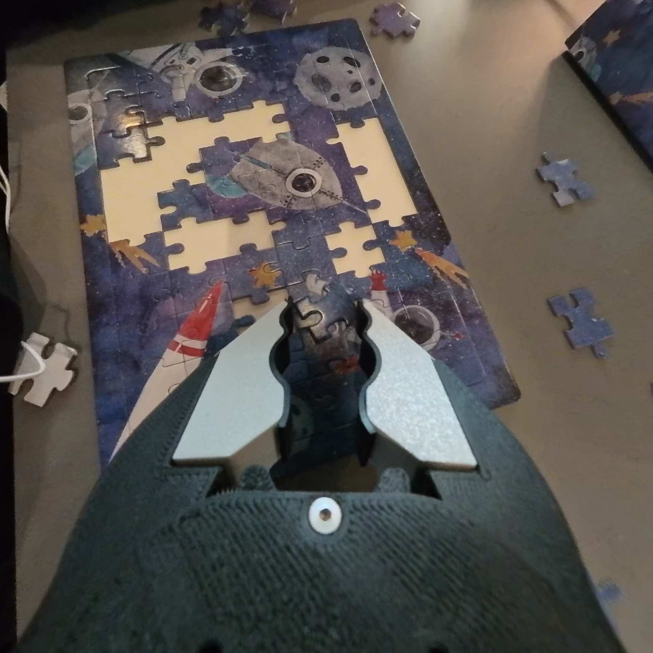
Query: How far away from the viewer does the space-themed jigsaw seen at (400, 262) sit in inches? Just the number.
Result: 6.6
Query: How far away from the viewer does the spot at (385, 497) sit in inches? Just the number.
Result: 2.1
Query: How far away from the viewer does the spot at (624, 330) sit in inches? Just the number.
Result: 6.4
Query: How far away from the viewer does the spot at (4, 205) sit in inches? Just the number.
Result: 6.5
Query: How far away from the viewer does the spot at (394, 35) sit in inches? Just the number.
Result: 8.4
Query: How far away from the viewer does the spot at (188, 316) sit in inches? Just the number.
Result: 6.0
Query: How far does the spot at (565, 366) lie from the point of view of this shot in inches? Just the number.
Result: 6.1
